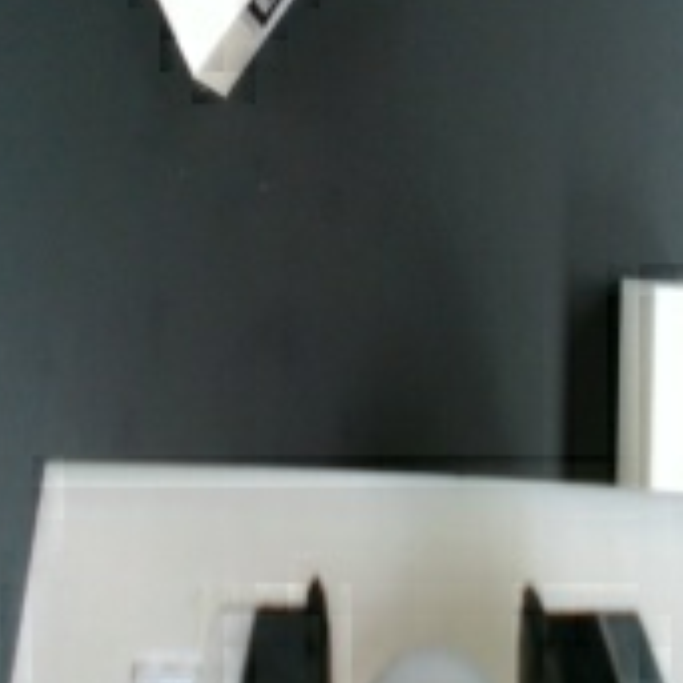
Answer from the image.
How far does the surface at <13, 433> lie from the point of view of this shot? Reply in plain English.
Close to 235 mm.
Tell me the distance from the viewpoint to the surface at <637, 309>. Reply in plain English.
Around 192 mm.
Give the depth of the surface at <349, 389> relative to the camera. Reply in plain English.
Close to 220 mm.
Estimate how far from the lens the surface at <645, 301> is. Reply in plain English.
Depth: 187 mm.
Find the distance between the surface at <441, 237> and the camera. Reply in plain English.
It's roughly 214 mm from the lens.
